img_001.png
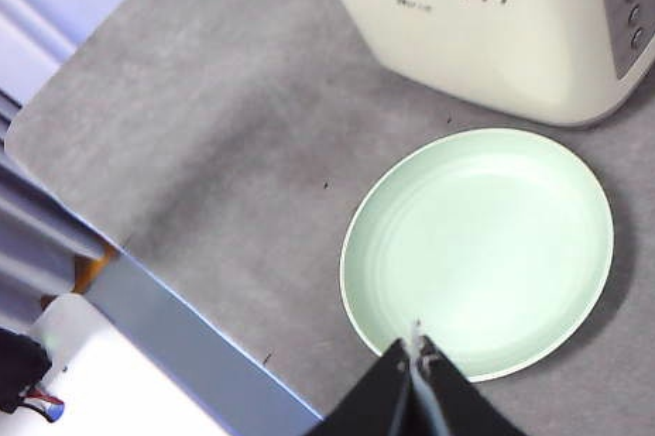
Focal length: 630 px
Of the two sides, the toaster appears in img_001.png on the right.
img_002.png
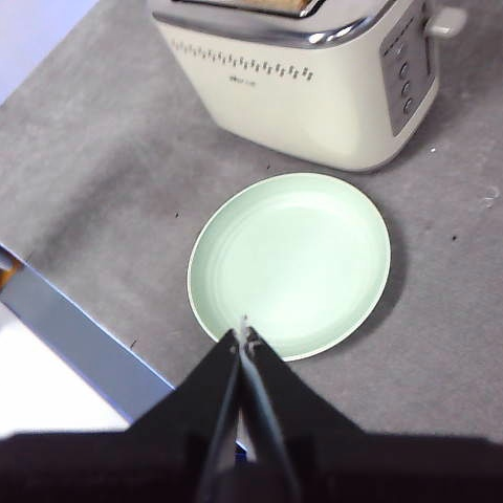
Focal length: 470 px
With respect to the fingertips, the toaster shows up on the right side of the frame.
